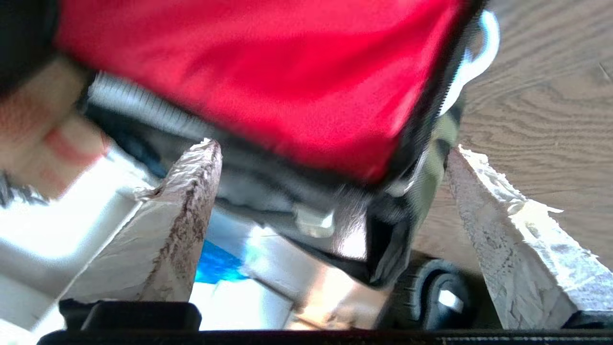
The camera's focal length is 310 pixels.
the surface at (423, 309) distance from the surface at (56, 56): 66.4 cm.
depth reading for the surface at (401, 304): 54.9 cm.
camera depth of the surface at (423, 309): 54.2 cm.
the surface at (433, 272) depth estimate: 57.7 cm.
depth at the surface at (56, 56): 38.4 cm.
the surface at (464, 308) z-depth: 56.9 cm.
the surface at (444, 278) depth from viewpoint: 57.1 cm.
